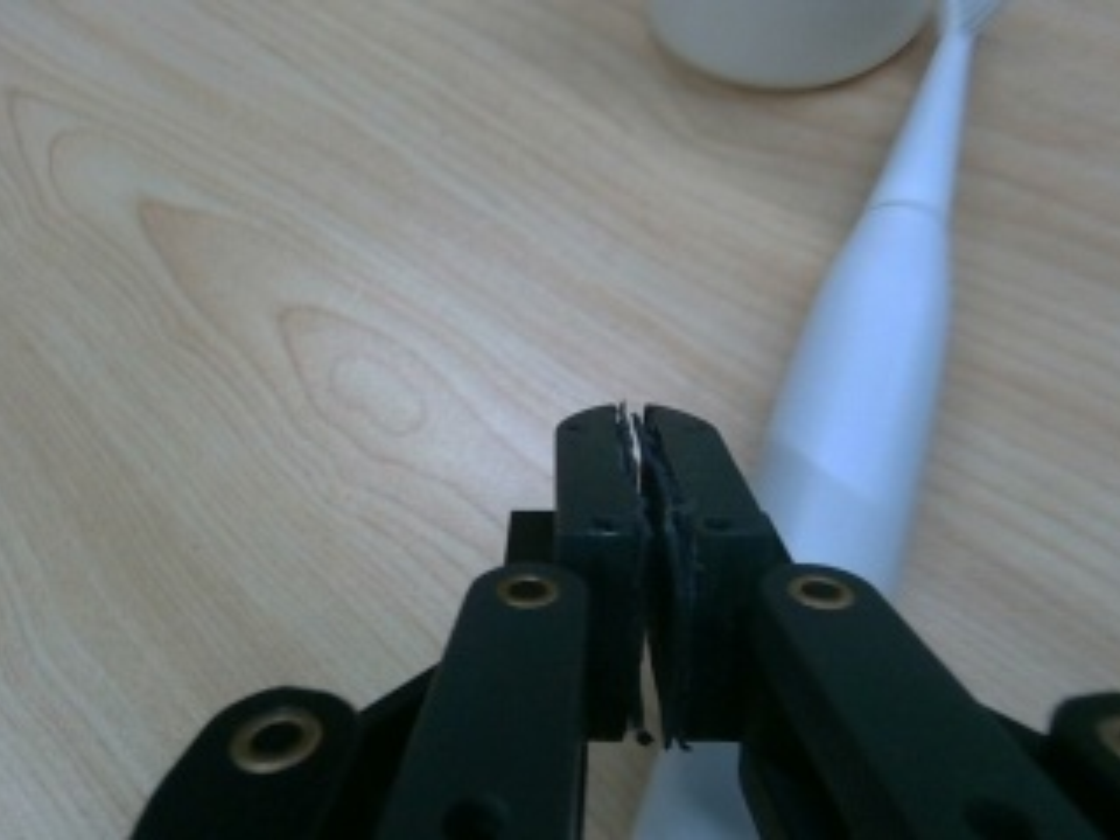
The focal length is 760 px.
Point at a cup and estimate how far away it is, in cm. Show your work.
Position in the image: (785, 43)
Edge pixels: (663, 45), (904, 45)
Apparent size = 904 - 663 = 241 px
True size ≈ 5.4 cm
Depth = focal length · true size / apparent size = 760 · 5.4 / 241 = 17.0 cm
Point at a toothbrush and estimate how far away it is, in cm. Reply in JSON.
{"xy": [838, 481], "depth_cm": 11.5}
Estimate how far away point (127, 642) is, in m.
0.137
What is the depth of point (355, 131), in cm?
19.0
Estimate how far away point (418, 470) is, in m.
0.145
